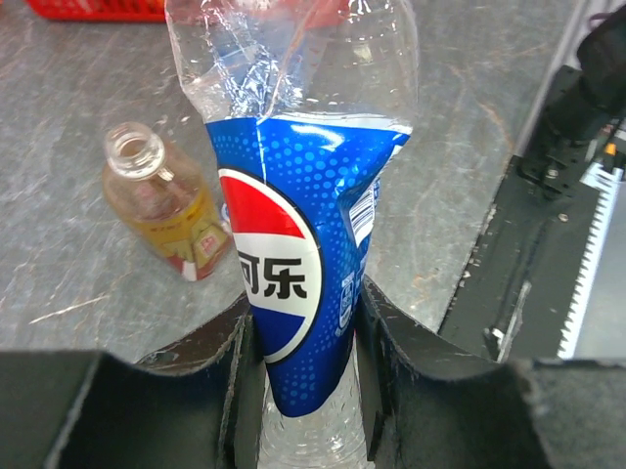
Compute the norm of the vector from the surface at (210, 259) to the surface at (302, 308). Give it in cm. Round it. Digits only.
26

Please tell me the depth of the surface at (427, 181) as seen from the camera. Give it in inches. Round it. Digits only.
17

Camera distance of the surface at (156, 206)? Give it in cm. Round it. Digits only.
24

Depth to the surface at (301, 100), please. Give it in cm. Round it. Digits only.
9

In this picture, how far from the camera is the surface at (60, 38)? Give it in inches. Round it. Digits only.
18

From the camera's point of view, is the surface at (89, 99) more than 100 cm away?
No.

